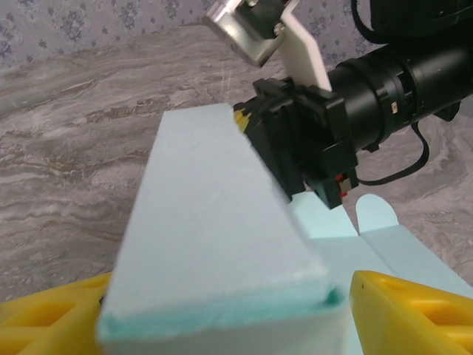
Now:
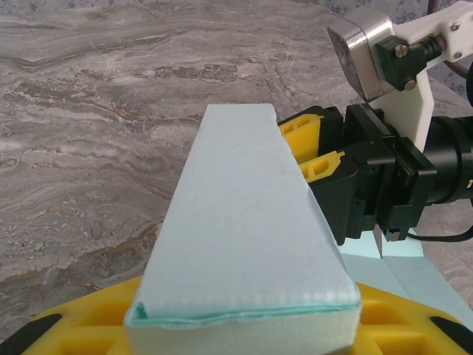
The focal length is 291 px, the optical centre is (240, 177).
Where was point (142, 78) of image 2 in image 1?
[74, 127]
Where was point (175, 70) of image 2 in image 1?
[107, 112]
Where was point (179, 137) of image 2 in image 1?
[122, 176]
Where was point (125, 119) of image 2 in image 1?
[61, 171]
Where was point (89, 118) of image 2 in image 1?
[22, 179]
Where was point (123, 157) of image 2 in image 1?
[66, 210]
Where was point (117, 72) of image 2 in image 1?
[46, 126]
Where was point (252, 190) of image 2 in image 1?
moved
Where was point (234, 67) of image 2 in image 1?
[167, 97]
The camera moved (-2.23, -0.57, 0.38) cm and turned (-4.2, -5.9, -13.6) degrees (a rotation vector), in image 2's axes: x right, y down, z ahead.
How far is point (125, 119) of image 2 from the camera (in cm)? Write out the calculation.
Match in image 1: (61, 171)
Lens distortion: small
With the camera's turn undone = (61, 171) rotated by (4.2, 5.9, 13.6) degrees = (107, 114)
Shift in x = 107 - 125 = -18 px
Pixels from centre = 107 - 240 = -133 px
Depth = (focal length * move right - pixels from centre * move ahead) / shift = (291 * (-2.23) - (-133) * 0.38) / (-18) = (-648.93 - (-50.54)) / (-18) = -598.39 / (-18) = 33.2 cm
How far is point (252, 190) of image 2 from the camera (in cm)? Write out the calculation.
Match in image 1: it moved, so can't triangulate
Depth by eye ≈ 7.9 cm
